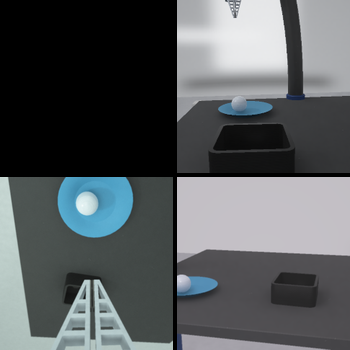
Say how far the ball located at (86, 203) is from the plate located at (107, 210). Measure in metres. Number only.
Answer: 0.090
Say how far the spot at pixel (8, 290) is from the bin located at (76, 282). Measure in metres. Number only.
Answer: 1.741
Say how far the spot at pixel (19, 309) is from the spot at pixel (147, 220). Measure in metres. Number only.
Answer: 2.330
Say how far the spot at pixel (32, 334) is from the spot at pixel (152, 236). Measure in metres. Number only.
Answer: 0.881
